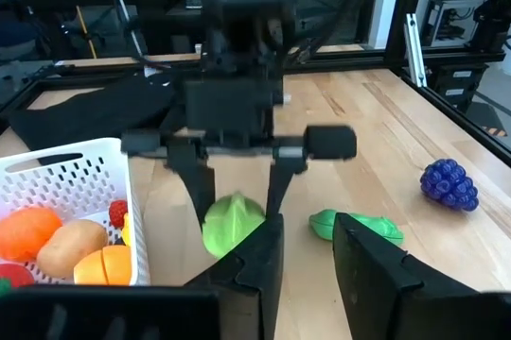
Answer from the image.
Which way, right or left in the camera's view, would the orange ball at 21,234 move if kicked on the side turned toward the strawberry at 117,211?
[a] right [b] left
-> [b]
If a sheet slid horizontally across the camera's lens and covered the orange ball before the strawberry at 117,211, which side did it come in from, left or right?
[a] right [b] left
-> [b]
